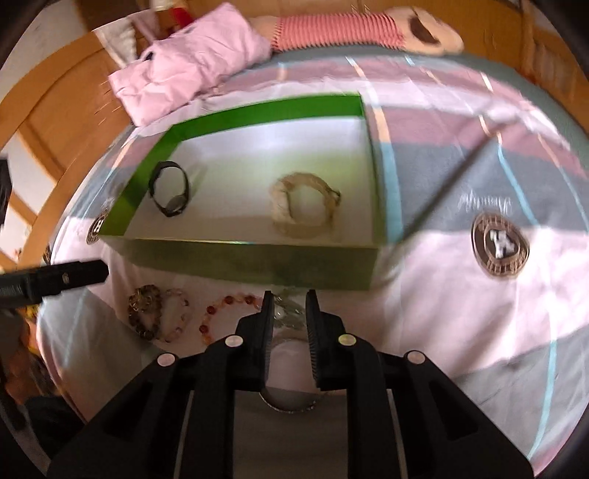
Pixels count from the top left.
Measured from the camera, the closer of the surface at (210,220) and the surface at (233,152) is the surface at (210,220).
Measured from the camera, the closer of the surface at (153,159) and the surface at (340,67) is the surface at (153,159).
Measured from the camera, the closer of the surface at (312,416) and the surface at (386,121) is the surface at (312,416).
